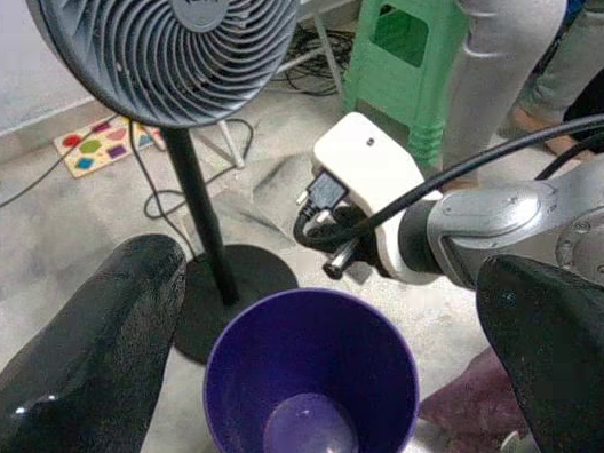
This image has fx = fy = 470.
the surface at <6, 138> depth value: 1210 mm
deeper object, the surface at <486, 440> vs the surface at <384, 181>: the surface at <486, 440>
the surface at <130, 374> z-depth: 72 mm
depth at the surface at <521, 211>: 226 mm
